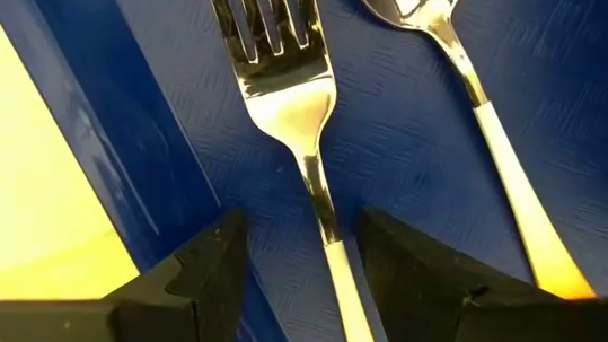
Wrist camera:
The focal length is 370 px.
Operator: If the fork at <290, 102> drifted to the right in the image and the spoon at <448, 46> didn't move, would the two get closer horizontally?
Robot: yes
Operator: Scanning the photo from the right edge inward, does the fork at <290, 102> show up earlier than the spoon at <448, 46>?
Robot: no
